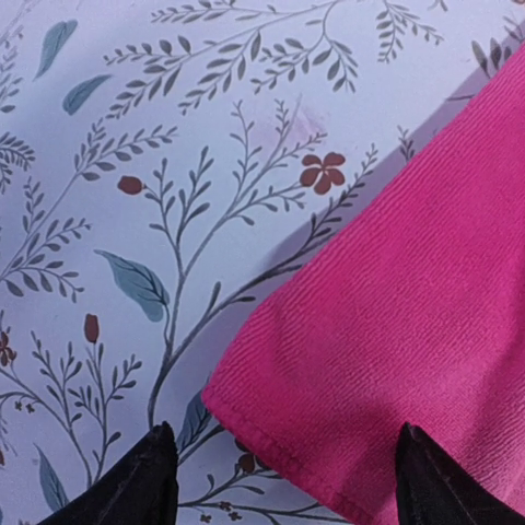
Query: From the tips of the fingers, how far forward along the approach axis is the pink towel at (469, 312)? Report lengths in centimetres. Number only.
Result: 2
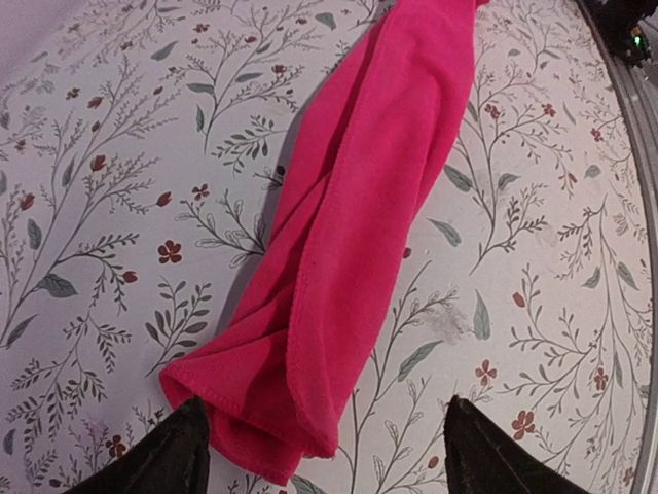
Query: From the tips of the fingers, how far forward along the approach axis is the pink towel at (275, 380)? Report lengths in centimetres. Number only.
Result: 6
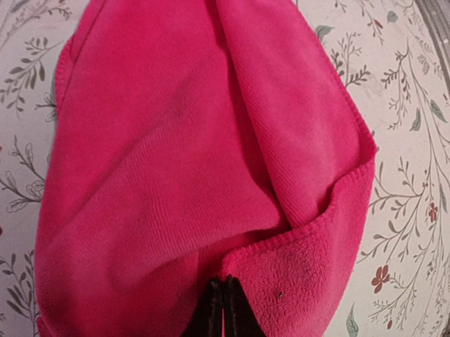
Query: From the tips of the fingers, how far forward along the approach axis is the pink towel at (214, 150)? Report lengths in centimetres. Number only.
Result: 4
